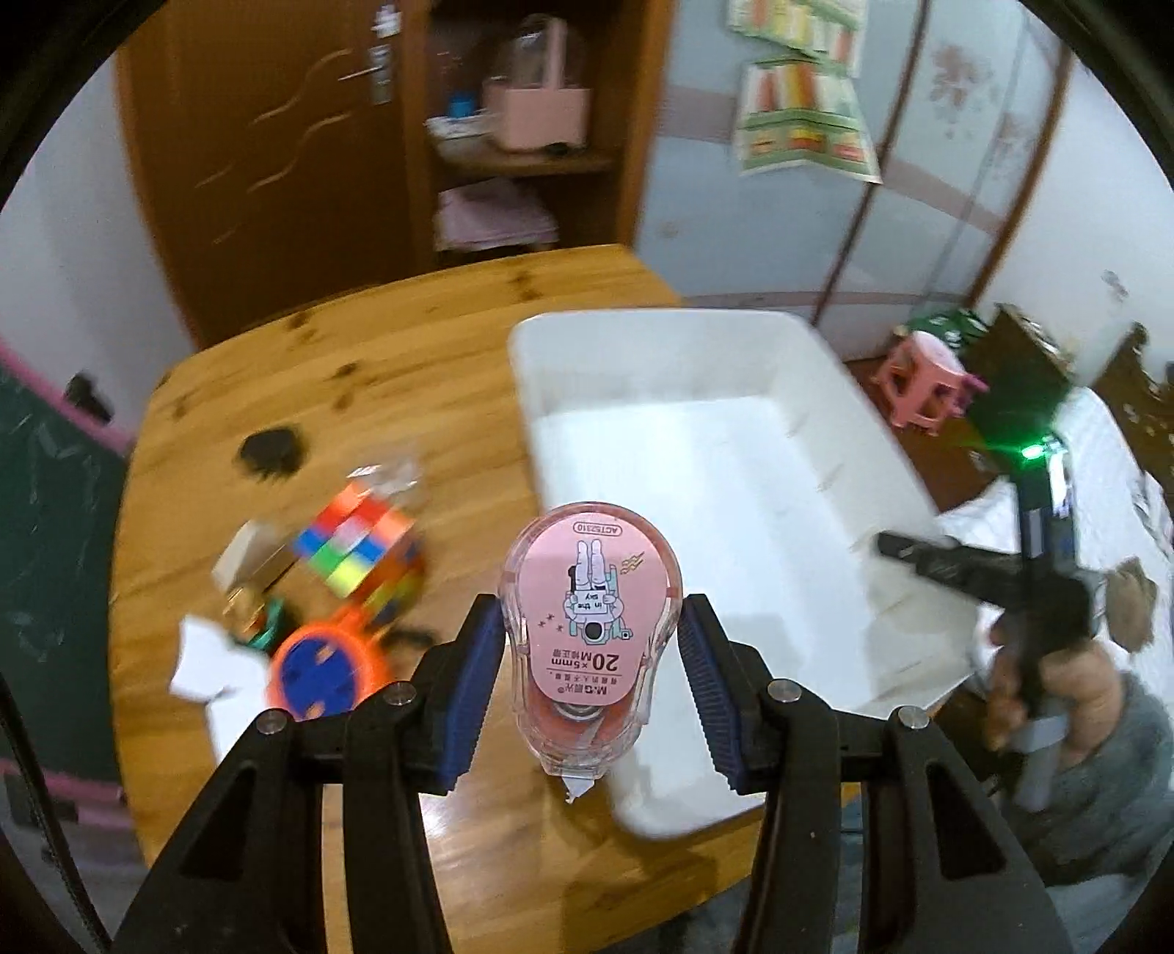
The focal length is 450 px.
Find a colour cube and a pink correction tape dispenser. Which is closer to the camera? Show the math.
Colour cube: pixel (360, 544), depth ≈ 23.2 cm
Pink correction tape dispenser: pixel (588, 594), depth ≈ 11.0 cm
Depths: 11.0 < 23.2
Closer: pink correction tape dispenser
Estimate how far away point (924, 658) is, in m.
0.249
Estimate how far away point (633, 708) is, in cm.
10.3
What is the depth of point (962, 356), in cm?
157.4
